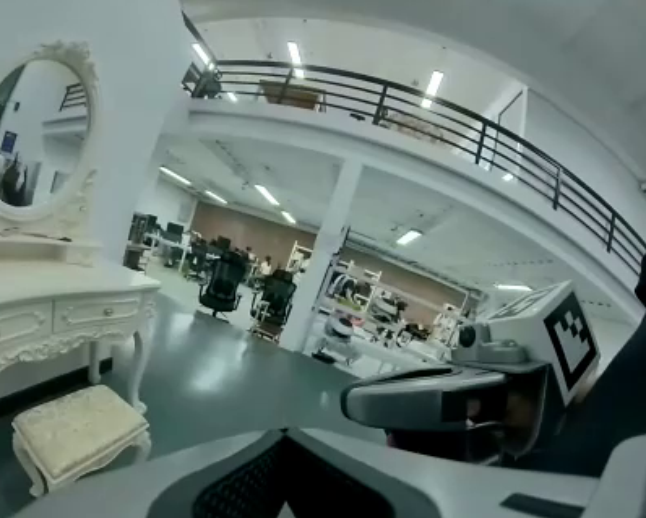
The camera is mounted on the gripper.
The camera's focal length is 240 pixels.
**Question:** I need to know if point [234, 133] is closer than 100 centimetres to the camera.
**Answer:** No.

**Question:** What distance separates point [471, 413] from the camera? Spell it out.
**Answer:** Twelve centimetres.

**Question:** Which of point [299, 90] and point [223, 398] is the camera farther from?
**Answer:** Point [299, 90].

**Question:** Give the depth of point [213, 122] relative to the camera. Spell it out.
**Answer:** Three hundred two centimetres.

